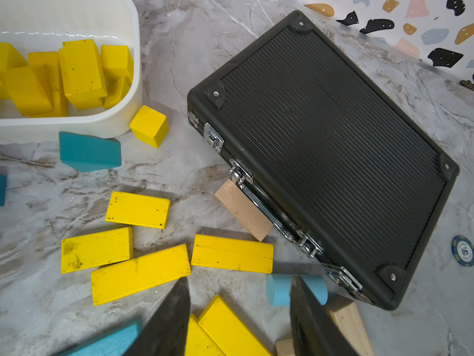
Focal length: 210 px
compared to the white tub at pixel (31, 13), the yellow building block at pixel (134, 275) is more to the right in this shot.
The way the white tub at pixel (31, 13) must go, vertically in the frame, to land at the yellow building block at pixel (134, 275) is down.
